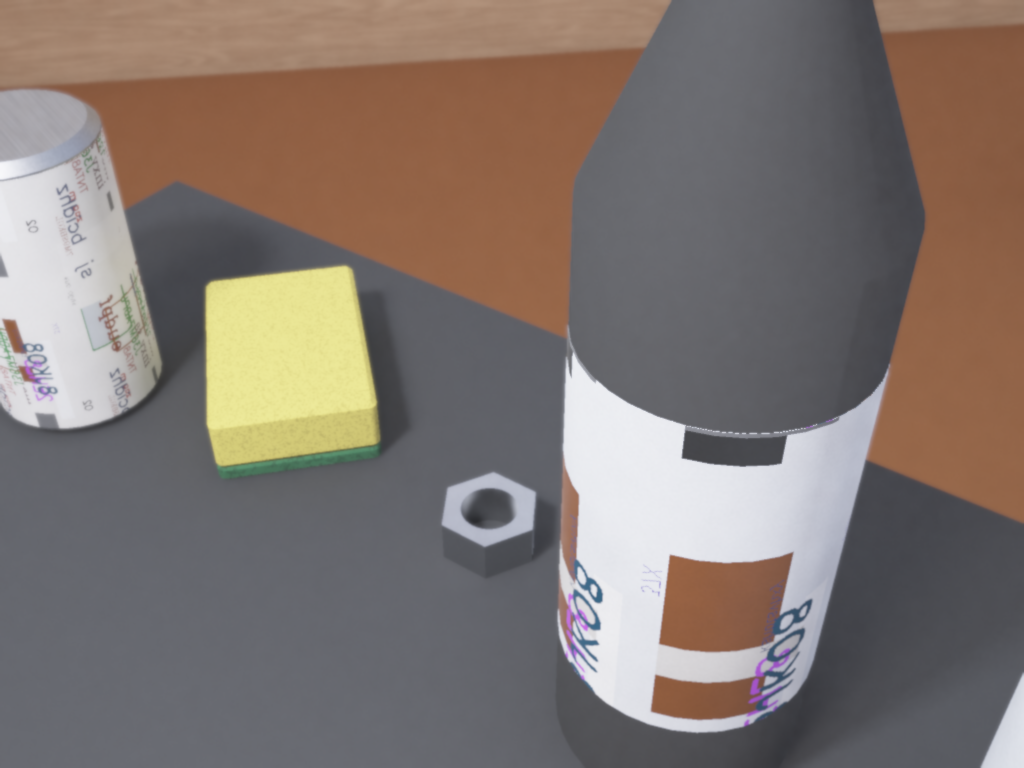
Q1. Give an estimate of the distance between the can @ (66, 271) and the point at (42, 16). (in centimeters)
A1. 247.7 cm

Q2. Can you estimate how far the nut @ (486, 506) is from the sponge @ (288, 373) in centimeters?
A2. 9.6 cm

Q3. Depth reading at the point at (226, 608) in centimeters?
A3. 40.4 cm

Q4. Let me know the depth of the nut @ (486, 506). (in centimeters)
A4. 43.1 cm

Q5. From the camera, how far is the can @ (66, 271) in centimeters?
A5. 42.8 cm

